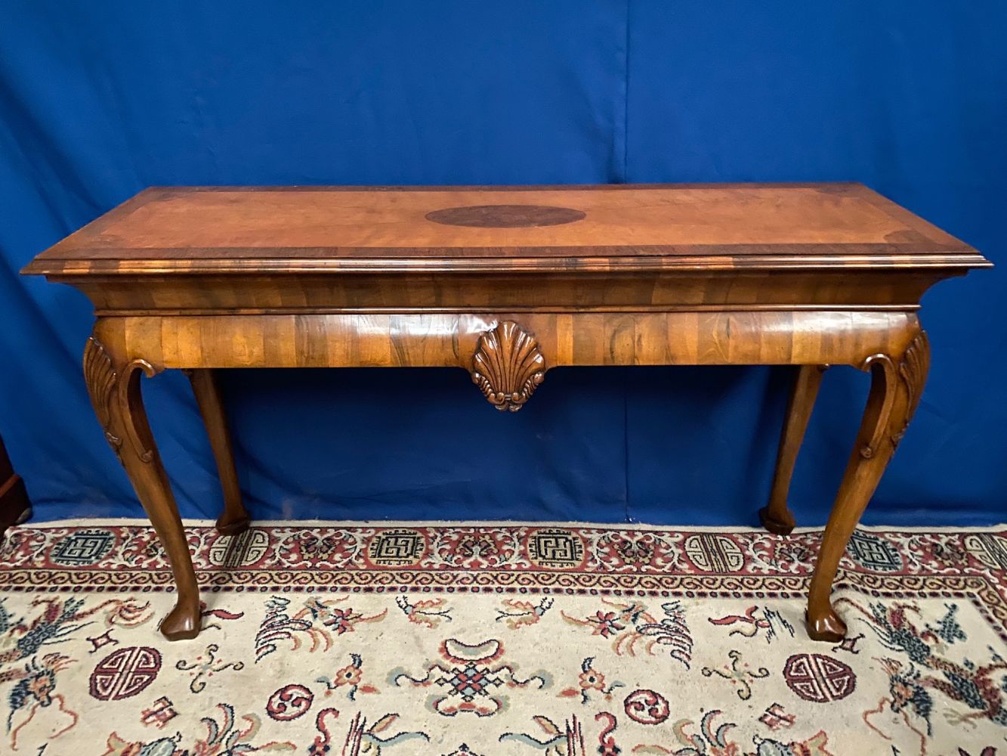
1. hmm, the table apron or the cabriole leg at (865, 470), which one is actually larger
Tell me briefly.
Larger one: the table apron.
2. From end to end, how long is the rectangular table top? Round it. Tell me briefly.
It comes to about 1.6m.
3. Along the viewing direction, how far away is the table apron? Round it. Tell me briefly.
1.7m from the camera.
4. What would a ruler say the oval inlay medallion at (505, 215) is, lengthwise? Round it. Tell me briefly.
It's about 0.3m long.
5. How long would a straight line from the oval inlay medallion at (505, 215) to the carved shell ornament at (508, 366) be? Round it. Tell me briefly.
Best guess: 0.3m.
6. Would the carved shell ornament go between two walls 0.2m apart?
yes
